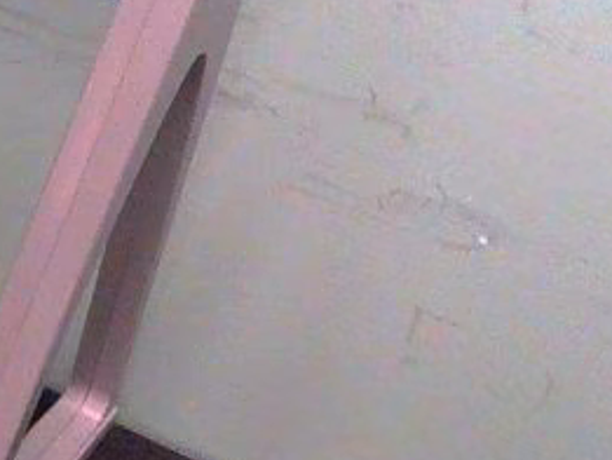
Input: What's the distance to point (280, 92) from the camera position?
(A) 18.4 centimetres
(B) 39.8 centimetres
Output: B
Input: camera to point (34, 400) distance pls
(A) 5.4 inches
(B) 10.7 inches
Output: B
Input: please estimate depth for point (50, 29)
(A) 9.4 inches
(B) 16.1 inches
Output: B
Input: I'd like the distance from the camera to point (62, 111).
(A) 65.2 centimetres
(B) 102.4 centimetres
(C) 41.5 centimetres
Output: C
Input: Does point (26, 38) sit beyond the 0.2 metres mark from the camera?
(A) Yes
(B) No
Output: A
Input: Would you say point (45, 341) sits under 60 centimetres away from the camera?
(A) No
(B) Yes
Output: B
